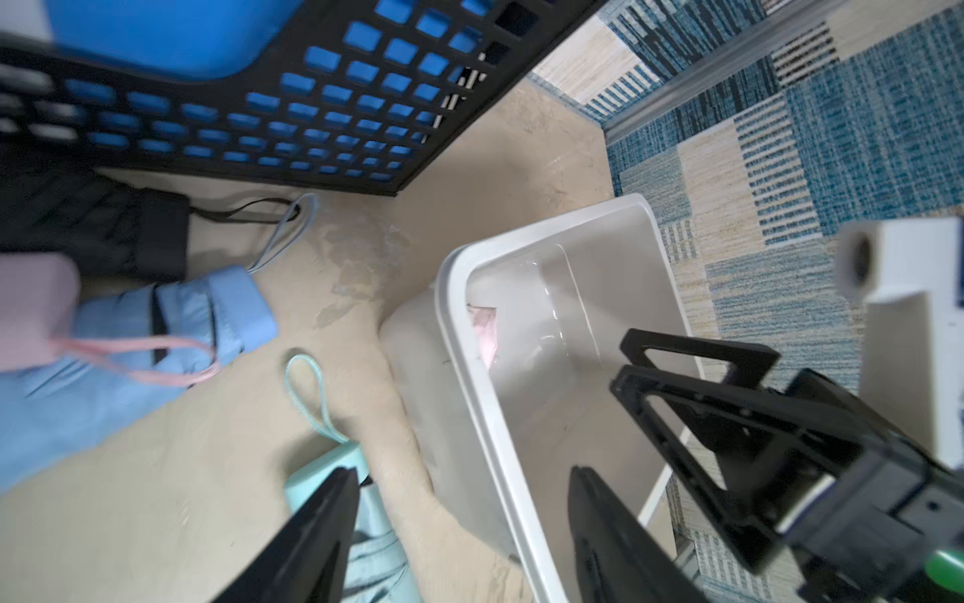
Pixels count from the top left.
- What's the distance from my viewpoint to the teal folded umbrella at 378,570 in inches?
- 9.0 inches
